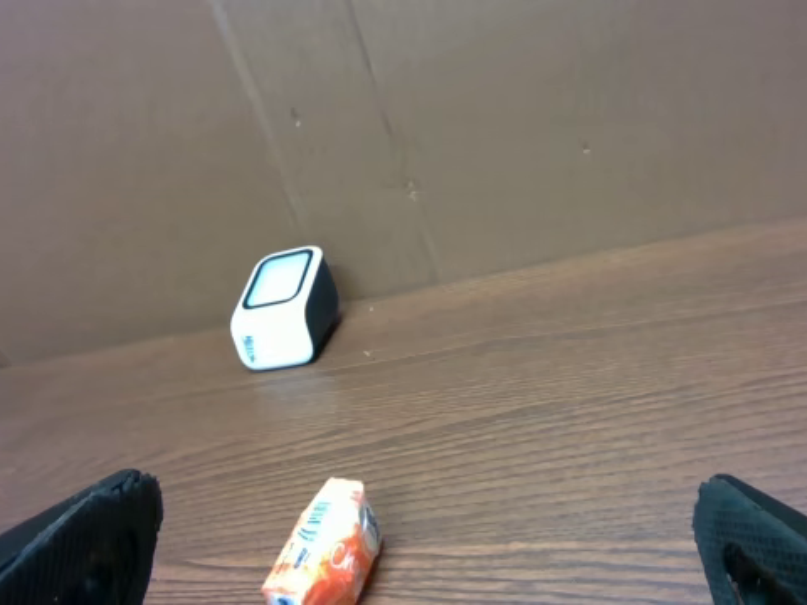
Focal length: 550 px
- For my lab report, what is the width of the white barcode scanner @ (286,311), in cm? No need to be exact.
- 12 cm
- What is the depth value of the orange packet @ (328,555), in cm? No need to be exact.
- 28 cm
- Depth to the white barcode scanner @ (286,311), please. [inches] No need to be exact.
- 22 in
